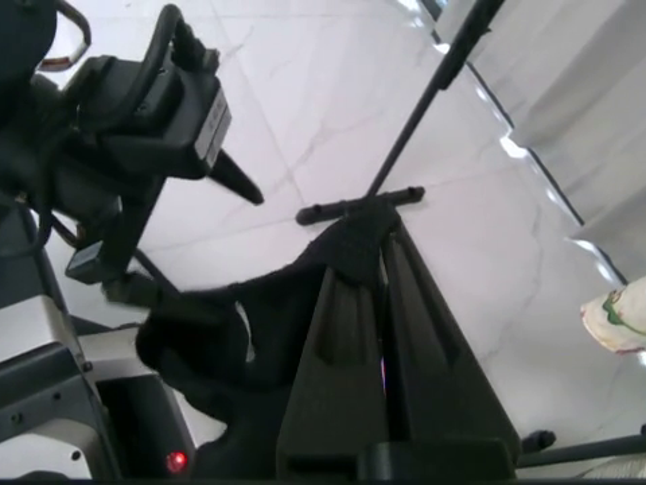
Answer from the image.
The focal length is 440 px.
Depth to the surface at x=584, y=171, please. In feet, please.

4.7 feet from the camera.

how far apart the surface at x=463, y=100 and the surface at x=135, y=376
In feet, please.

4.8 feet

Could you tell me how far apart the surface at x=614, y=368 and the surface at x=510, y=257 really are, in feet?

I'd say 1.4 feet.

